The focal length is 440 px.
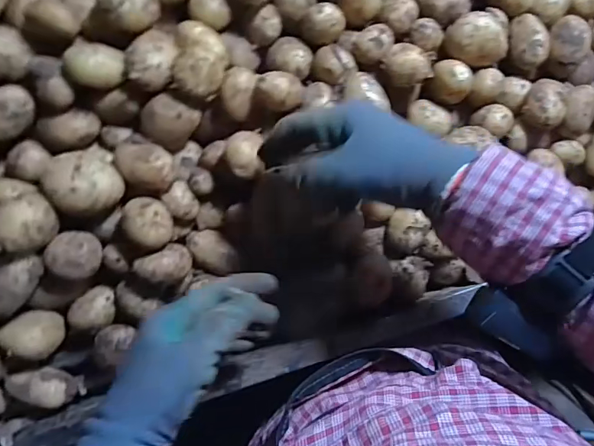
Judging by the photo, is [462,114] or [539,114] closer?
[539,114]

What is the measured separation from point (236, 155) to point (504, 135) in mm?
263

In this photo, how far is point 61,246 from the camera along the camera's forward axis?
17.93 inches

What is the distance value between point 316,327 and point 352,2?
0.329 metres

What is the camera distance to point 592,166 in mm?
430

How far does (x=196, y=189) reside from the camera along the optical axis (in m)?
0.464

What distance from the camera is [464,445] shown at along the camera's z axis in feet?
0.630

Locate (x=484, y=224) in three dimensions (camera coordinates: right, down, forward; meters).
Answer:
(0.126, 0.001, 0.282)

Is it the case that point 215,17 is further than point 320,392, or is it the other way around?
point 215,17

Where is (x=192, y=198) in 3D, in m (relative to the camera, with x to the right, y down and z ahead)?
(-0.099, -0.022, 0.469)

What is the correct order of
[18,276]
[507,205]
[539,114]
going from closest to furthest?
[507,205]
[539,114]
[18,276]

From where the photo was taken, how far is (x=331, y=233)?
45.2 cm

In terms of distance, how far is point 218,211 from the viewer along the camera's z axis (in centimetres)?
49.0

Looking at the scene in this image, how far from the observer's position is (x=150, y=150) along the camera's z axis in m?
0.447

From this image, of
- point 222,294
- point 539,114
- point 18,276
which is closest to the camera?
point 222,294

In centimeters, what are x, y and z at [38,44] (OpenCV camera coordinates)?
(-21.9, -15.2, 45.3)

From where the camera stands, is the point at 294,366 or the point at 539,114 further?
the point at 294,366

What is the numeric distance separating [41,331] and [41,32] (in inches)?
10.78

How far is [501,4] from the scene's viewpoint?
0.434 m

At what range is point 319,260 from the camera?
0.452 metres

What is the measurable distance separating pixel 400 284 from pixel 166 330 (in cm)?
23.4

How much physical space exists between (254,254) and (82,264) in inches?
6.25

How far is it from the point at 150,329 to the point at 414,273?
25.5 centimetres
